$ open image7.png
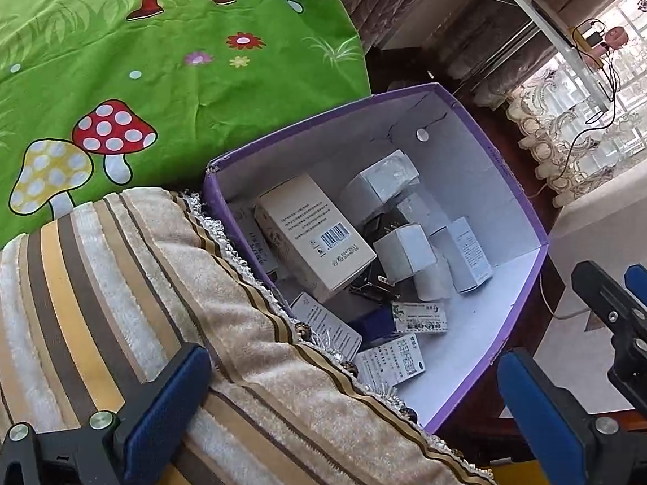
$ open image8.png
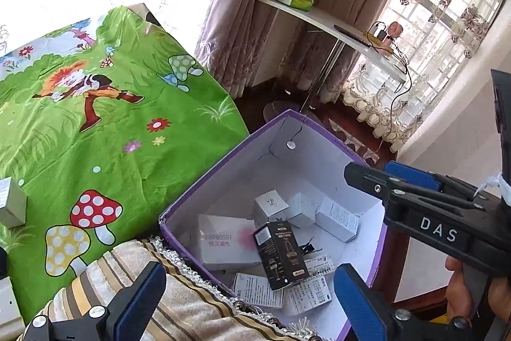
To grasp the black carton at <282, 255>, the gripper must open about 0.055 m.
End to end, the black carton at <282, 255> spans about 0.089 m.
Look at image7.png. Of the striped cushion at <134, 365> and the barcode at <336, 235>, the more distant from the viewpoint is the barcode.
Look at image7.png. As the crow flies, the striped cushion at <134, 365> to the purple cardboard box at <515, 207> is 0.412 m.
